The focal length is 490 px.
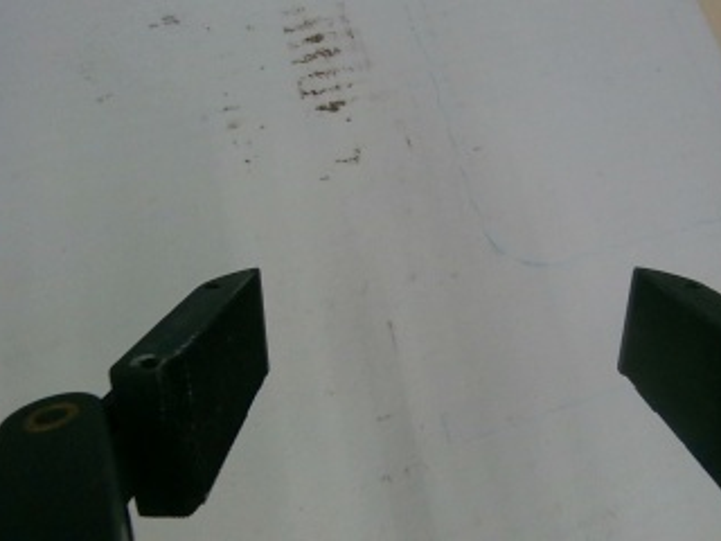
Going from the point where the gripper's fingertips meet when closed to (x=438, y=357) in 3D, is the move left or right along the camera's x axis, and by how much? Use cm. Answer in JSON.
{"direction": "right", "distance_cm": 2.2}

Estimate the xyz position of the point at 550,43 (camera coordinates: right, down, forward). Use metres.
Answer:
(0.120, -0.142, 0.297)

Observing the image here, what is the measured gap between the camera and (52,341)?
235mm

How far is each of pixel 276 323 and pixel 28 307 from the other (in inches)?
4.45

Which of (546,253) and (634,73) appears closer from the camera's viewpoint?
(546,253)

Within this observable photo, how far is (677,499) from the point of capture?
0.768ft

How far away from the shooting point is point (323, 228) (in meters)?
0.257

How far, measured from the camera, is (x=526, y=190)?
0.888 ft

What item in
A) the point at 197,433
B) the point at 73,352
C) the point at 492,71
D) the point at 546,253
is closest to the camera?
the point at 197,433

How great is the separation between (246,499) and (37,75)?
0.240 m

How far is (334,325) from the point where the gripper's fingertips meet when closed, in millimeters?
138

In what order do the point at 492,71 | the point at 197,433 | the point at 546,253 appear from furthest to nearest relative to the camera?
1. the point at 492,71
2. the point at 546,253
3. the point at 197,433

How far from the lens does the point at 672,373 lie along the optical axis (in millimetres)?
83

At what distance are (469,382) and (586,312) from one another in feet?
0.250

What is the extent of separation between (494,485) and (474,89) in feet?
0.714

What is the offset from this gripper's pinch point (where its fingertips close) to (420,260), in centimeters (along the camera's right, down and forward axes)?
(1.4, -1.2, 14.5)

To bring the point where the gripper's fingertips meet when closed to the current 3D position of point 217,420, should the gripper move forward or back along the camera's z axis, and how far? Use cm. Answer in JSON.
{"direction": "back", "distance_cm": 3.3}

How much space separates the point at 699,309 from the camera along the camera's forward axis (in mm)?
77

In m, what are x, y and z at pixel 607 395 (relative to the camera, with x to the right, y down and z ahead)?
(0.128, 0.065, 0.245)

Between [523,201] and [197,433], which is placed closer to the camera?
[197,433]

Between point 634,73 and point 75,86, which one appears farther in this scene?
point 634,73

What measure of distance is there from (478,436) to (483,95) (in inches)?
7.52

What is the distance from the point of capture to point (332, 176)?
26.4 centimetres

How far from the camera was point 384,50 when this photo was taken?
11.28 inches

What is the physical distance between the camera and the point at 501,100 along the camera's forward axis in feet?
0.933

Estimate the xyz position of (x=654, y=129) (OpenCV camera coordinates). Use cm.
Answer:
(18.1, -8.7, 28.7)
